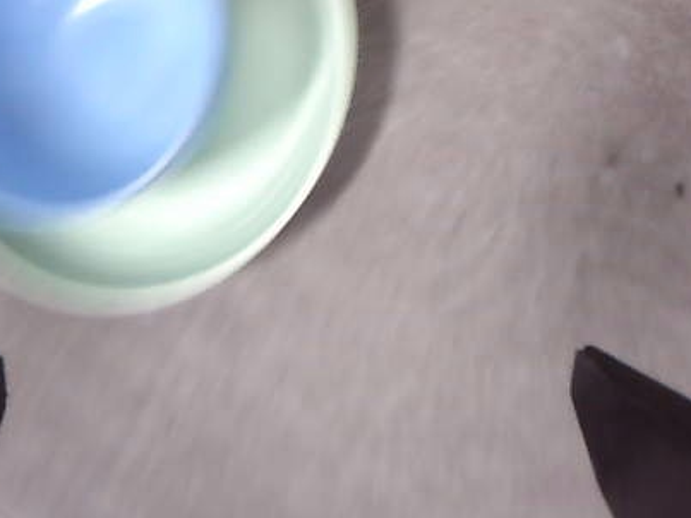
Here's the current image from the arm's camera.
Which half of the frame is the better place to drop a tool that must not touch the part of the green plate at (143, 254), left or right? right
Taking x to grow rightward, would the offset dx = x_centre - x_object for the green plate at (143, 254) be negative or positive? positive
